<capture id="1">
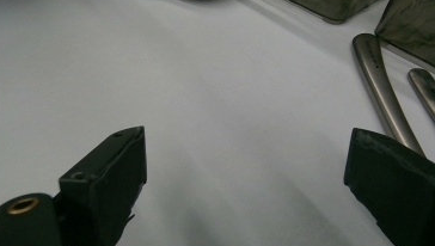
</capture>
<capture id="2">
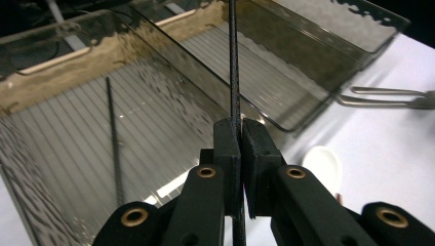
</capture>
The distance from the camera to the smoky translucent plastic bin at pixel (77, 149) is 23.9 centimeters.
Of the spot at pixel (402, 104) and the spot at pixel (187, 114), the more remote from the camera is the spot at pixel (402, 104).
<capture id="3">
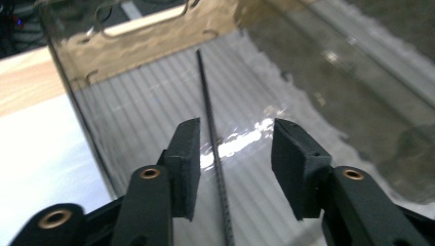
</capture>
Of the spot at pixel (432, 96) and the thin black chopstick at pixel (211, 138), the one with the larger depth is the spot at pixel (432, 96).
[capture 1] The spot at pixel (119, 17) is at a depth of 22.2 centimeters.
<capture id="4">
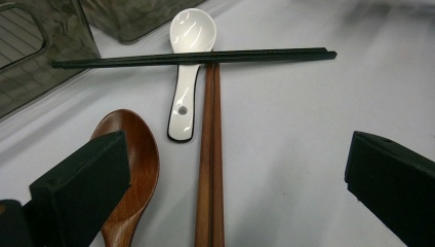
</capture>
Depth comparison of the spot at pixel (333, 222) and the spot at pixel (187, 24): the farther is the spot at pixel (187, 24).
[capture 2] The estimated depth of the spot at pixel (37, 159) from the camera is 22.9 centimeters.
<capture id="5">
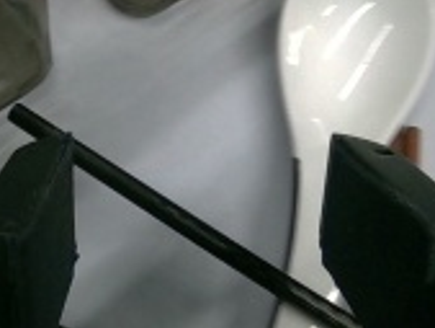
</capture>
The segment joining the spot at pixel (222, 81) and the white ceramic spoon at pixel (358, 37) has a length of 3.8 centimeters.
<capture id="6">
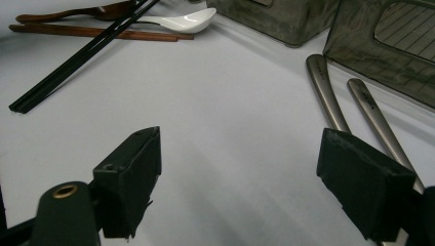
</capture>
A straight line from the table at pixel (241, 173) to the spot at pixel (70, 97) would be 17.5 centimeters long.
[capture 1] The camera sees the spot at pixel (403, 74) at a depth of 16.0 centimeters.
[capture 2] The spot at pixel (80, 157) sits 23.4 centimeters from the camera.
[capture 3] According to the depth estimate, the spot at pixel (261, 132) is 20.0 centimeters from the camera.
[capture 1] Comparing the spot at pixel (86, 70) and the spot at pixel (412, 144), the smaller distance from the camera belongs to the spot at pixel (412, 144).
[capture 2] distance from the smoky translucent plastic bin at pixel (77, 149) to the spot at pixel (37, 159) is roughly 3.8 centimeters
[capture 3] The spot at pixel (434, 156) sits 14.4 centimeters from the camera.
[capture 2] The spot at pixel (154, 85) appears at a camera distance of 28.8 centimeters.
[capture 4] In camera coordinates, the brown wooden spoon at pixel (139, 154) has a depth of 13.0 centimeters.
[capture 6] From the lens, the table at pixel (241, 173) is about 14.2 centimeters away.
